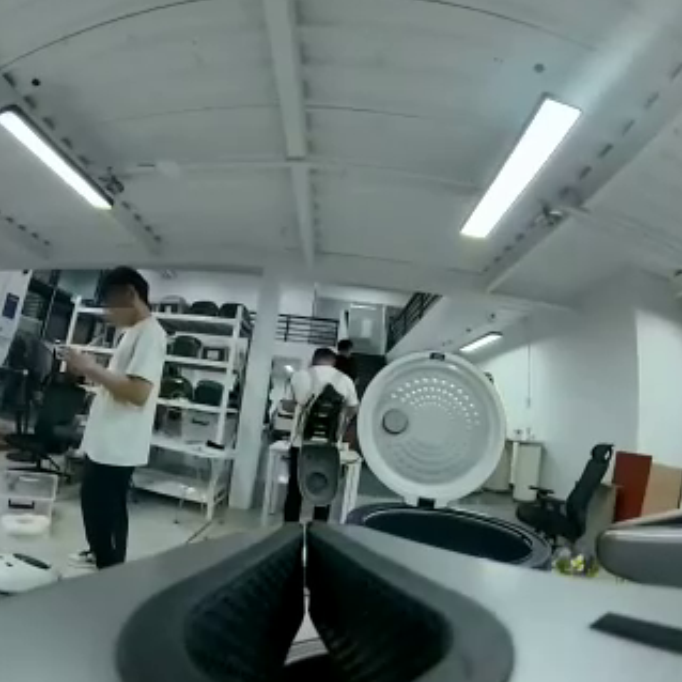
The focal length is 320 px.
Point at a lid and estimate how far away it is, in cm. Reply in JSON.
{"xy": [430, 424], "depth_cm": 54.4}
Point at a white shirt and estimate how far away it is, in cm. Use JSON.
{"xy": [116, 439], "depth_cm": 121.0}
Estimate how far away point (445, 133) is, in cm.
165.3
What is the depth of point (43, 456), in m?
2.508
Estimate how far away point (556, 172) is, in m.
1.647
